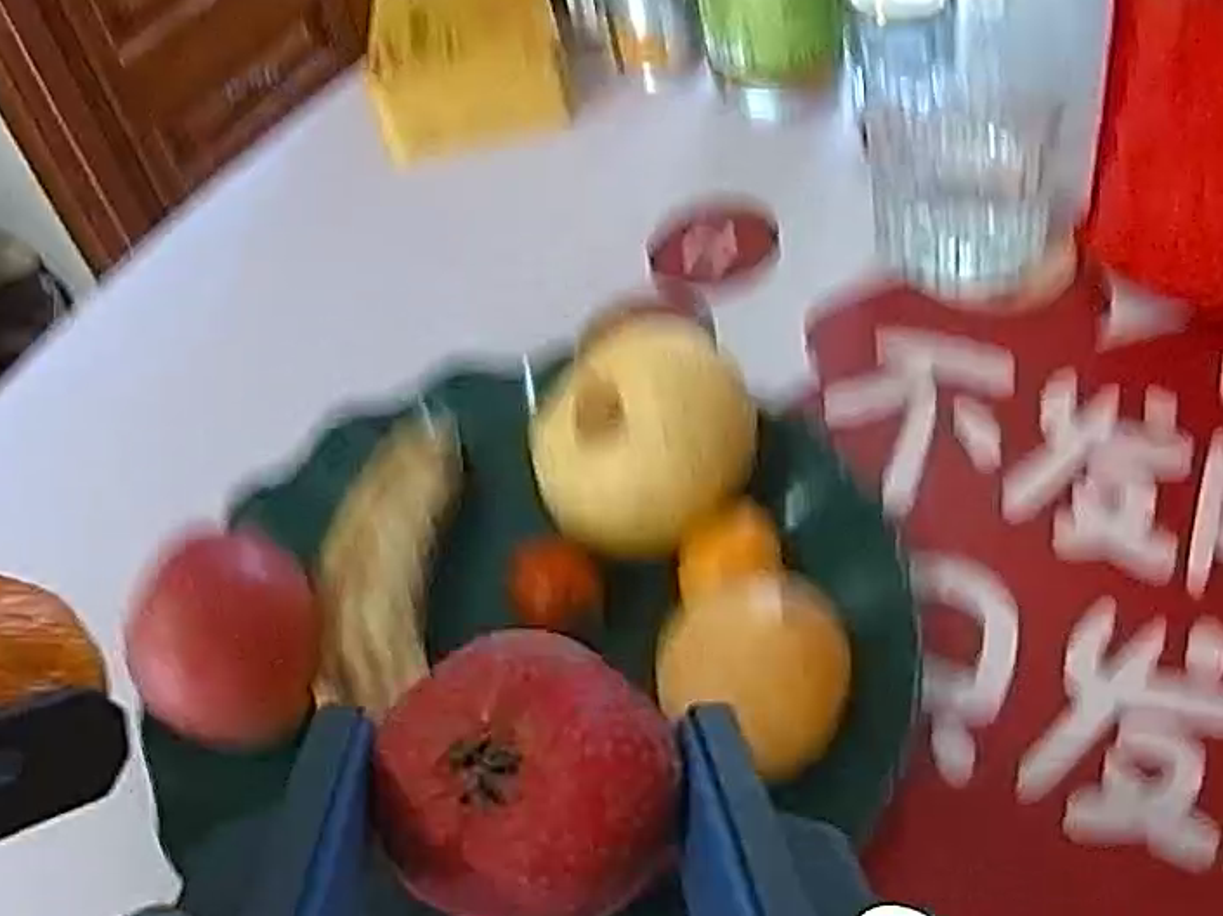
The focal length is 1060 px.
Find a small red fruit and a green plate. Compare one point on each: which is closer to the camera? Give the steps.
Small red fruit: pixel (524, 800), depth ≈ 10.3 cm
Green plate: pixel (868, 549), depth ≈ 30.8 cm
Comparison: 10.3 < 30.8
Closer to the camera: small red fruit
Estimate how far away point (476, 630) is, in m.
0.34
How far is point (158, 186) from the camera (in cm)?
131.7
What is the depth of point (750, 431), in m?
0.32
